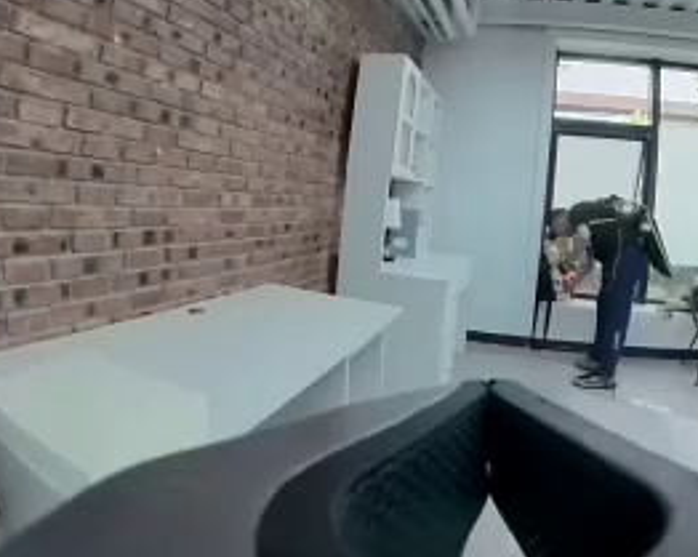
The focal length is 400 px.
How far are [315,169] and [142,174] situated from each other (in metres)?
0.97

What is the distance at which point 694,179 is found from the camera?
251.3cm

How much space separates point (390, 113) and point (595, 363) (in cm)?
228.7

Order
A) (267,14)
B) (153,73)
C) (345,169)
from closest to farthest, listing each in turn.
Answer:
(153,73) < (267,14) < (345,169)

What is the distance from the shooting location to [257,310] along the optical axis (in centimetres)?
142.8

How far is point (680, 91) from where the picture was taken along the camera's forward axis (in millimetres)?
2416

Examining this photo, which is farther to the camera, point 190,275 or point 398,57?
point 398,57

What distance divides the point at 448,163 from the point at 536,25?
141.0 centimetres

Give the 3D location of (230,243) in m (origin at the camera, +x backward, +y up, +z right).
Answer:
(-1.547, 0.119, -0.440)

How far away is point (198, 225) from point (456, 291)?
1446 millimetres

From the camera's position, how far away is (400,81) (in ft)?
6.30

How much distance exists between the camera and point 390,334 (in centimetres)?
217.8

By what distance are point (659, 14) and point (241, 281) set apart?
11.735 ft

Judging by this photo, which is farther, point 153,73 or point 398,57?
point 398,57

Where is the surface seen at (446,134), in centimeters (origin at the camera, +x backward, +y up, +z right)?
(-304.9, 116.4, 74.8)

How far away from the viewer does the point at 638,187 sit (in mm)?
2738

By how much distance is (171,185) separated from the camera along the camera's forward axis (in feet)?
4.09

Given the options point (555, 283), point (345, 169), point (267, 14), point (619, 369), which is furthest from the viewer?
point (555, 283)

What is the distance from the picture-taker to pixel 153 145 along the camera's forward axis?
115.0 cm

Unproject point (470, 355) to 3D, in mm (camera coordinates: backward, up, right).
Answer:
(-3006, -615, 890)

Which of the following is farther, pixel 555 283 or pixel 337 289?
pixel 555 283

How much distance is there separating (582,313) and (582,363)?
0.46m

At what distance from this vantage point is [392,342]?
2.17m
